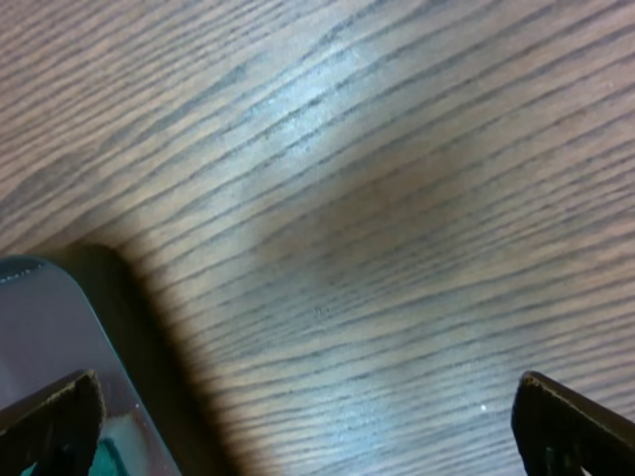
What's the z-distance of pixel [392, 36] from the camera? roughly 6.6 in
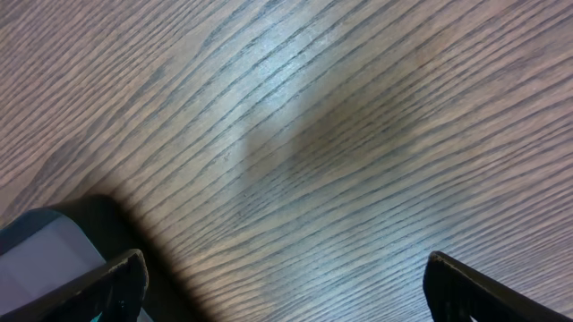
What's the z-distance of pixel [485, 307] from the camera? roughly 2.6 in
